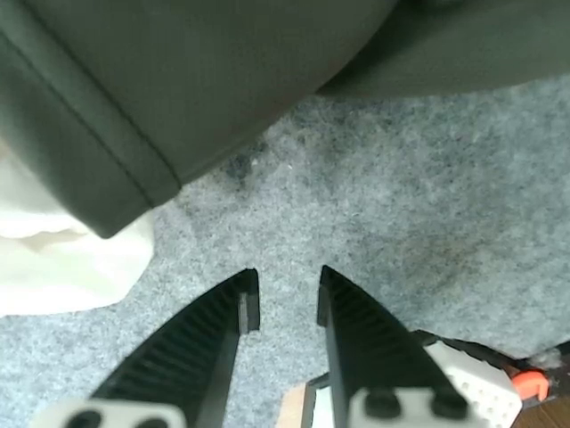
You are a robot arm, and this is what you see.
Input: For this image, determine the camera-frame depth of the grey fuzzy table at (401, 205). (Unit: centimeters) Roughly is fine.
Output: 15
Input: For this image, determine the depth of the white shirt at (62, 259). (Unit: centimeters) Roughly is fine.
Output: 10
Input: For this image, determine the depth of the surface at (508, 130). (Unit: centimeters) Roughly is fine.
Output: 13
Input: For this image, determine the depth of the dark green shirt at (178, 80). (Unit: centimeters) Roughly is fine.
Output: 8
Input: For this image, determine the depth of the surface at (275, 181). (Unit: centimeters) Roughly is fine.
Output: 14
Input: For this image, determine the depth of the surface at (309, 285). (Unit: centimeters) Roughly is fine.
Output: 17
